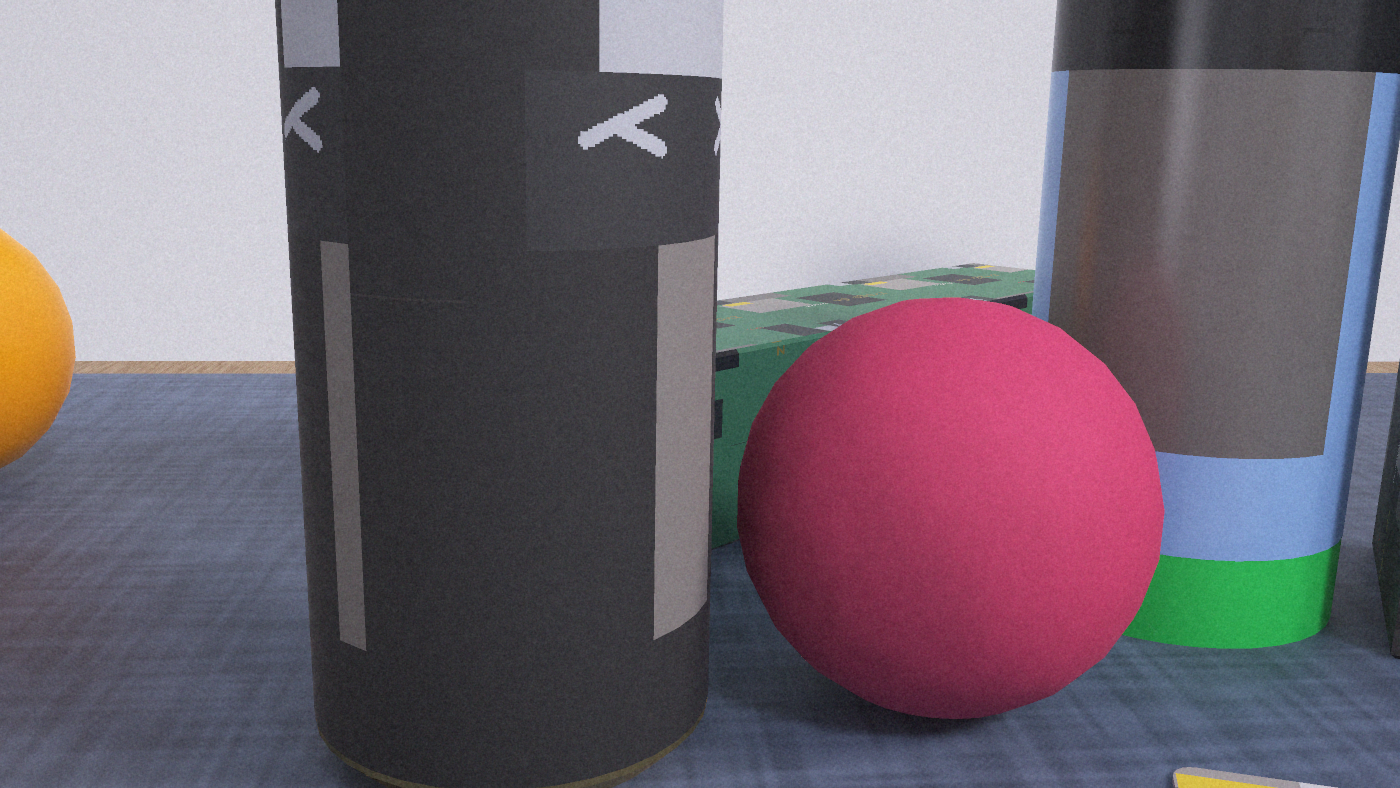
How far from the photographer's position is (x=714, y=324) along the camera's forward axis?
0.156 metres

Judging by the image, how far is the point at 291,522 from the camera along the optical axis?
25.1 centimetres

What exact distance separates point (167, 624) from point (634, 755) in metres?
0.093

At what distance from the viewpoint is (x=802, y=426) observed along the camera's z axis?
15.9 cm

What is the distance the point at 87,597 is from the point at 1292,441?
200 mm

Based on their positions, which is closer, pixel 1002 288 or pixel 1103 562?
pixel 1103 562

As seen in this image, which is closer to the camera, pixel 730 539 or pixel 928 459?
pixel 928 459

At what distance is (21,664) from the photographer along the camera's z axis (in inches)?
7.33

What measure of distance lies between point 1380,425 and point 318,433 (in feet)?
1.022

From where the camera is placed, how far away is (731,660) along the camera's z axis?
0.631 ft

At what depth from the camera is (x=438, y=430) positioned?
136mm

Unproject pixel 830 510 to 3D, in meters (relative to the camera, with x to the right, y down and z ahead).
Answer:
(0.016, 0.014, 0.153)

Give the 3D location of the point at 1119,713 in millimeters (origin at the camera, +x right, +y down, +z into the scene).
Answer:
(60, 46, 178)

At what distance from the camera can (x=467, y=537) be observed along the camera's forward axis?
0.138m

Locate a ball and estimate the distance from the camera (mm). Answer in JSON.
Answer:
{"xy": [950, 507], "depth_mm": 147}

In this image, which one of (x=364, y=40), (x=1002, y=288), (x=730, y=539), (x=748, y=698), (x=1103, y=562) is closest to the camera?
(x=364, y=40)

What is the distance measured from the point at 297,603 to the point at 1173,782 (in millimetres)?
140

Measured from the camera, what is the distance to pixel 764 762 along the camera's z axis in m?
0.163
